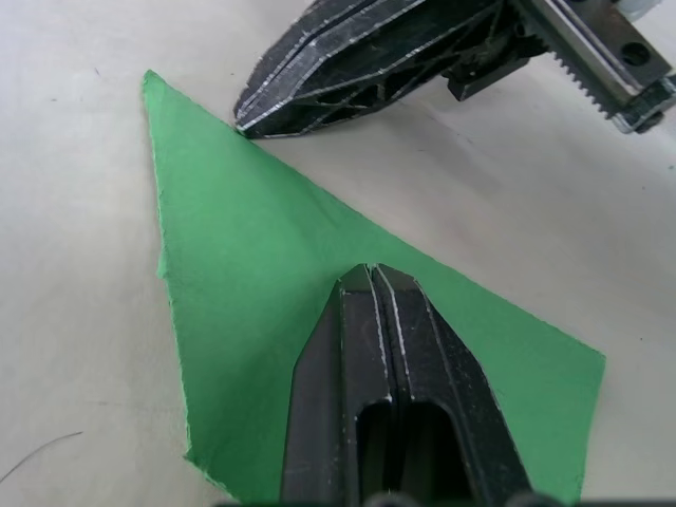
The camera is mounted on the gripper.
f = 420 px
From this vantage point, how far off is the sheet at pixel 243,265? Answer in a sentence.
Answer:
The sheet at pixel 243,265 has a depth from the camera of 3.6 in.
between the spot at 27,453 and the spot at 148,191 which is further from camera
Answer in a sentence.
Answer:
Between the spot at 27,453 and the spot at 148,191, the greater distance from the camera belongs to the spot at 148,191.
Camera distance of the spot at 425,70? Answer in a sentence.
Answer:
In this image, the depth of the spot at 425,70 is roughly 4.4 in.
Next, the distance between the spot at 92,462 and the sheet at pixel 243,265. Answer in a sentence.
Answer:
The distance separating the spot at 92,462 and the sheet at pixel 243,265 is roughly 1.8 in.
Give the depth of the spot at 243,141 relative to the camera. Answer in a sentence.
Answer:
Measured from the camera, the spot at 243,141 is 4.2 in away.
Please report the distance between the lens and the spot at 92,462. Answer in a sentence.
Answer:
Measured from the camera, the spot at 92,462 is 2.9 in away.
